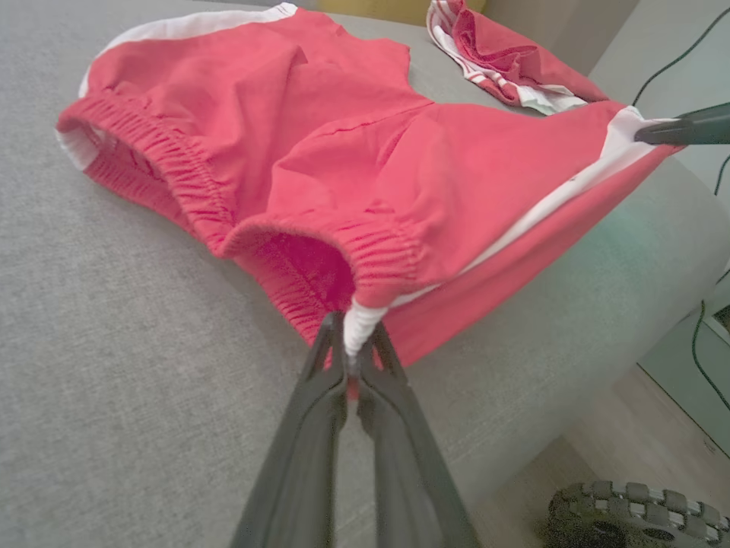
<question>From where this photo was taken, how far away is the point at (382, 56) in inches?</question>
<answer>roughly 13.0 in</answer>
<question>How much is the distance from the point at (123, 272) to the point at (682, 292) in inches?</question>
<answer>roughly 16.8 in</answer>
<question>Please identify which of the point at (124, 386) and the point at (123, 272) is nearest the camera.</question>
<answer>the point at (124, 386)</answer>
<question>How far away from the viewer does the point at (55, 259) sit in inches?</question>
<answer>roughly 5.6 in</answer>
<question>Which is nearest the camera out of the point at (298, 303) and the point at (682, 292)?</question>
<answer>the point at (298, 303)</answer>
